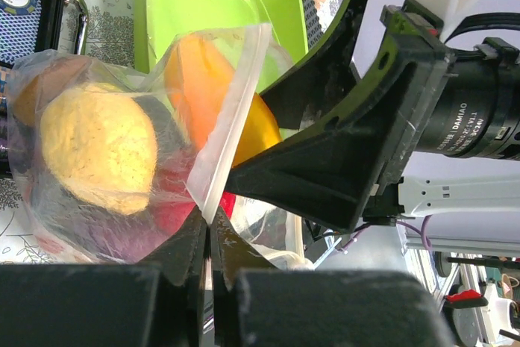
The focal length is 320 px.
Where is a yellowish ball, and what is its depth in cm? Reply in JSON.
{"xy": [98, 136], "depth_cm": 19.4}
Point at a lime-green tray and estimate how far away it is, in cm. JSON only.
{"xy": [174, 11], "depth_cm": 42.9}
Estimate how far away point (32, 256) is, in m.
0.307
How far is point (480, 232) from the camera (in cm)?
72.5
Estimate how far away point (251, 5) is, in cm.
53.6
